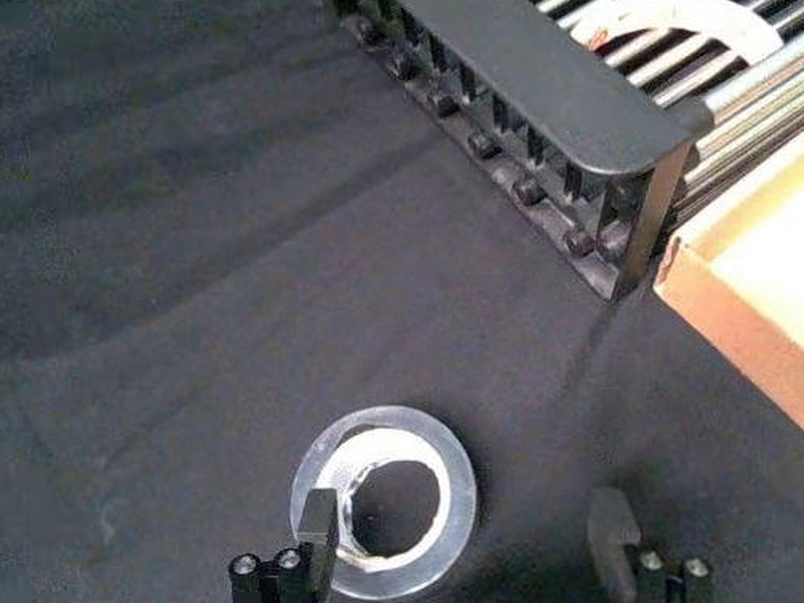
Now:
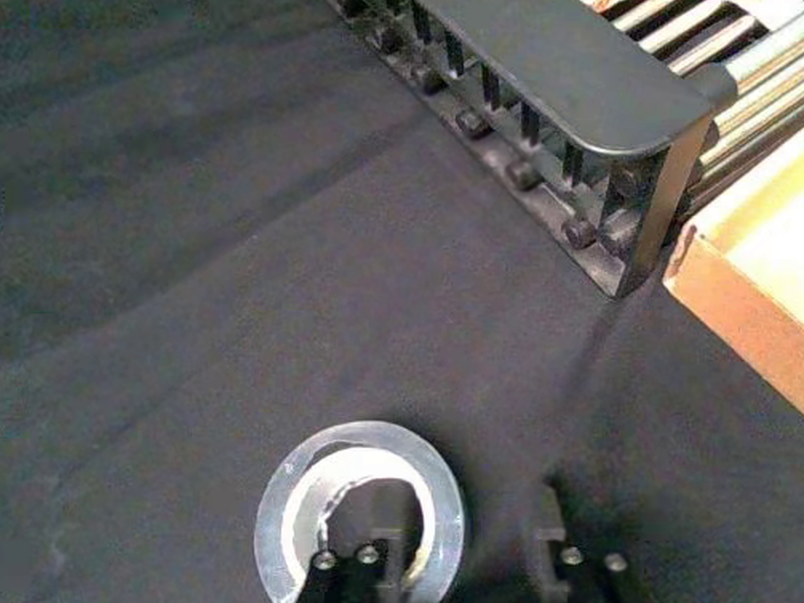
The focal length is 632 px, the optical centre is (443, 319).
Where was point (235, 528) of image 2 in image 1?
[269, 503]
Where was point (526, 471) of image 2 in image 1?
[531, 454]
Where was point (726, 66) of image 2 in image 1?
[705, 99]
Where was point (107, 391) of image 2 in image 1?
[151, 381]
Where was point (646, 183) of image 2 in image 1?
[635, 199]
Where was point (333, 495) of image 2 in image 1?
[357, 474]
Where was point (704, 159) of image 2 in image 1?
[687, 178]
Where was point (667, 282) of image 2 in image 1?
[657, 287]
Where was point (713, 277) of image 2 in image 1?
[698, 283]
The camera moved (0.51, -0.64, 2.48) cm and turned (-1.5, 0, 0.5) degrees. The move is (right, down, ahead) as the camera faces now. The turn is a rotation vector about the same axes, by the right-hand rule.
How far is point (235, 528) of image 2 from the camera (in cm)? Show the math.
Match in image 1: (269, 503)
Lens distortion: small
Corrected for the turn = (269, 503) rotated by (1.5, 0, -0.5) degrees = (272, 487)
Parallax in y = 487 − 528 = -41 px
Pixels from centre = 487 − 319 = 168 px
Depth = (focal length × move down − pixels from centre × move ahead) ÷ parallax = (632 × (-0.64) − 168 × 2.48) ÷ (-41) = (-404.48 − 416.64) ÷ (-41) = -821.12 ÷ (-41) = 20.0 cm
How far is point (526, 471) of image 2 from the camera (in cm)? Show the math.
Match in image 1: (531, 454)
Lens distortion: small
Corrected for the turn = (531, 454) rotated by (1.5, 0, -0.5) degrees = (532, 436)
Parallax in y = 436 − 471 = -35 px
Pixels from centre = 436 − 319 = 117 px
Depth = (focal length × move down − pixels from centre × move ahead) ÷ parallax = (632 × (-0.64) − 117 × 2.48) ÷ (-35) = (-404.48 − 290.16) ÷ (-35) = -694.64 ÷ (-35) = 19.8 cm
